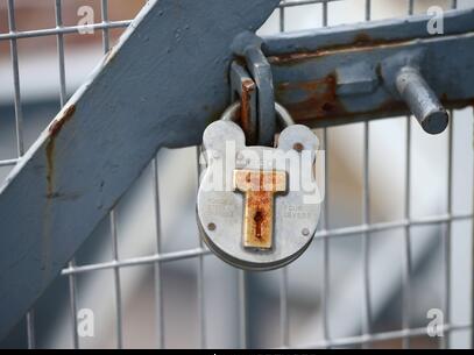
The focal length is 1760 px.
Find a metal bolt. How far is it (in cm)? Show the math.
Position in the image: (422, 100)
Endpoints: (401, 69), (441, 130)
Apparent span = √((441 - 401)² + (130 - 69)²) = 73 px
Physical span ≈ 4.1 cm
Distance = focal length · physical span / apparent span = 1760 · 4.1 / 73 = 98.8 cm
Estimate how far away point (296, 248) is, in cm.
90.9
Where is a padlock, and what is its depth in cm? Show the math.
Position in the image: (259, 194)
Endpoints: (259, 269), (276, 105)
Apparent span = √((276 - 259)² + (269 - 105)²) = 165 px
Physical span ≈ 8.6 cm
Distance = focal length · physical span / apparent span = 1760 · 8.6 / 165 = 91.7 cm
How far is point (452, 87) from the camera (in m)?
1.043
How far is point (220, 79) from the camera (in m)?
0.996
